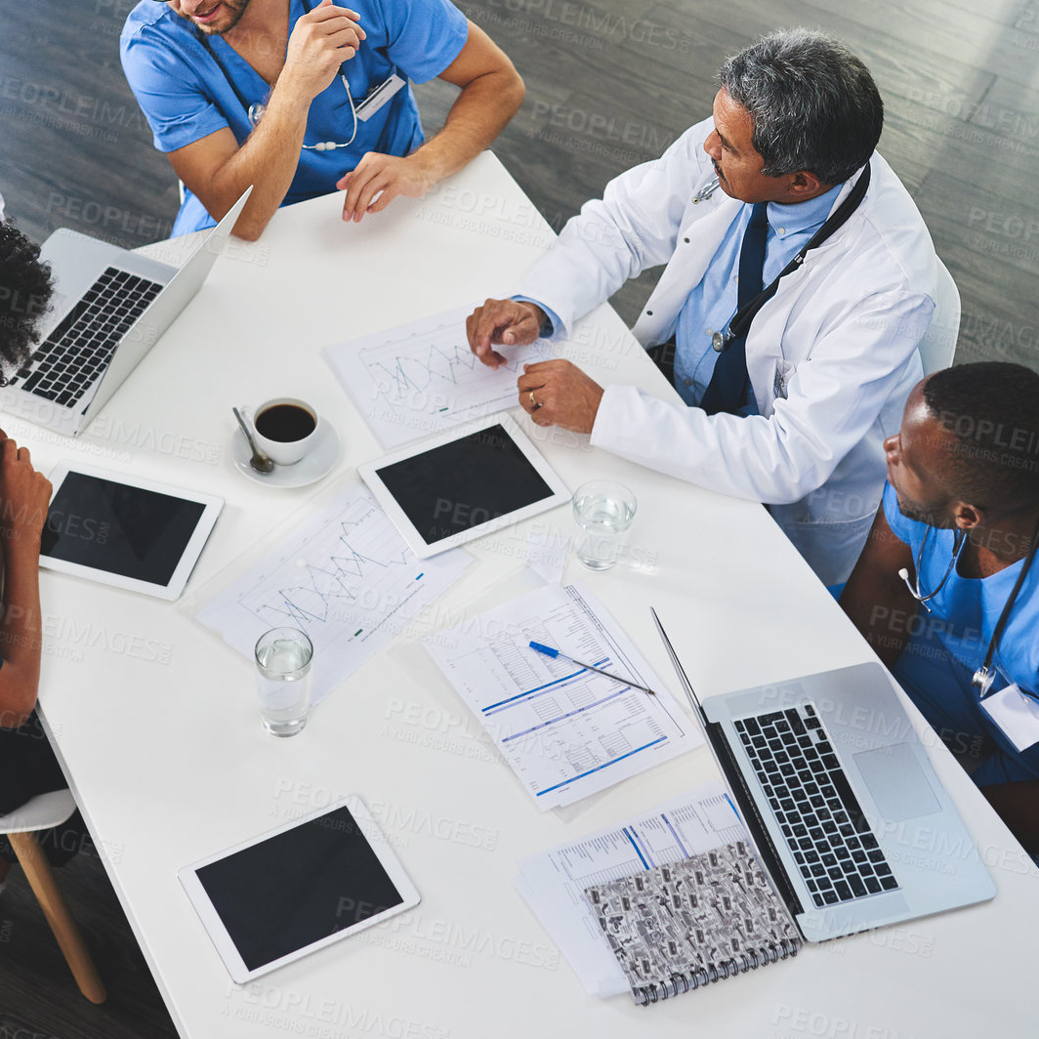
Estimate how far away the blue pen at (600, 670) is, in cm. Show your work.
Edge pixels: (528, 643), (655, 692)
True size across the view ≈ 19.4 cm
Size in pixels = sqrt((655 - 528)^2 + (692 - 643)^2) = 136 px
Focal length ≈ 1270 px
Distance from the camera = focal length * true size / size in pixels = 1270 * 19.4 / 136 = 181.2 cm
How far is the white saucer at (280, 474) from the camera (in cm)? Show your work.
Edge pixels: (234, 465), (339, 446)
True size across the view ≈ 16.9 cm
Size in pixels = sqrt((339 - 234)^2 + (465 - 446)^2) = 107 px
Distance from the camera = focal length * true size / size in pixels = 1270 * 16.9 / 107 = 200.6 cm
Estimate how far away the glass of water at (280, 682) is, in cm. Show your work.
Edge pixels: (285, 626), (285, 737)
True size across the view ≈ 14.8 cm
Size in pixels = 737 - 626 = 111 px
Distance from the camera = focal length * true size / size in pixels = 1270 * 14.8 / 111 = 169.3 cm
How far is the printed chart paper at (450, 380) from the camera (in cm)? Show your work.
Edge pixels: (358, 410), (549, 343)
True size across the view ≈ 34.8 cm
Size in pixels = sqrt((549 - 358)^2 + (410 - 343)^2) = 202 px
Distance from the camera = focal length * true size / size in pixels = 1270 * 34.8 / 202 = 218.8 cm
